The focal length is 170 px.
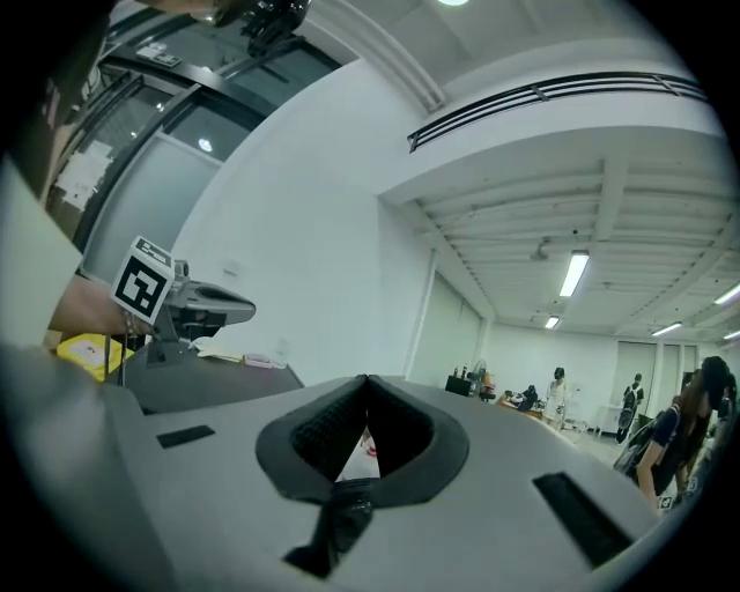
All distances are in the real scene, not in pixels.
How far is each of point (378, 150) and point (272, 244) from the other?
1550 mm

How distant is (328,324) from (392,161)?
1.927 metres

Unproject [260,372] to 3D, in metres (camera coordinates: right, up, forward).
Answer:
(-0.426, -0.313, 0.575)

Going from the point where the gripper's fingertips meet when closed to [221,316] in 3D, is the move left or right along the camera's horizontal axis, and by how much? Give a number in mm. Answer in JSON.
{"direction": "left", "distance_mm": 174}

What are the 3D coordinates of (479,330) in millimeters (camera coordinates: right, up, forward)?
(3278, -1138, 4681)

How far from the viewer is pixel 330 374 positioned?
134.2cm

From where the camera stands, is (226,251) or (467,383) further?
(467,383)

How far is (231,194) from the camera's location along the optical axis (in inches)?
32.33

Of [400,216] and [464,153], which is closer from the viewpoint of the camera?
[464,153]

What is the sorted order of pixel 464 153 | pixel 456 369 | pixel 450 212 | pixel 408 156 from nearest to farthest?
pixel 464 153, pixel 408 156, pixel 450 212, pixel 456 369

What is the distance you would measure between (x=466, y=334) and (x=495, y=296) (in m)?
1.149

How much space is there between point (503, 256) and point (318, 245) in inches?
99.94

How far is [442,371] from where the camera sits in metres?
3.038

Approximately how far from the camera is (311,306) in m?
1.230

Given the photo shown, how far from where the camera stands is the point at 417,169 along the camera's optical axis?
1.272 metres

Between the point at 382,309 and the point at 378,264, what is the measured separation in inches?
17.54

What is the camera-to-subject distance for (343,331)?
1.425 metres

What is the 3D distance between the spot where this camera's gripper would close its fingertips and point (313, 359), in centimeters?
130.3

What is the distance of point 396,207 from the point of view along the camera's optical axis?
1.784 m

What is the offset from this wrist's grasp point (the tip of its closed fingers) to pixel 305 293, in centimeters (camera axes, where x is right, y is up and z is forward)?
(-45.5, 4.8, 109.2)

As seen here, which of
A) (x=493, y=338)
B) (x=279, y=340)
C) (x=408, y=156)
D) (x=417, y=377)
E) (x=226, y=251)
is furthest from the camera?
(x=493, y=338)

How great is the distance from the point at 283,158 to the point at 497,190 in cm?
186.5

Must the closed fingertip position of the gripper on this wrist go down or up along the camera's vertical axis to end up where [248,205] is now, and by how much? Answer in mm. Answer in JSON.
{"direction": "up", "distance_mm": 605}

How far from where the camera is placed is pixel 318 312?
1.268 meters

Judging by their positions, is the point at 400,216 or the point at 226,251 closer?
the point at 226,251

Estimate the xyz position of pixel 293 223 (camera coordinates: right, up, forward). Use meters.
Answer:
(-0.538, 0.478, 1.105)

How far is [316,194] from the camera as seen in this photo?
119.7 cm
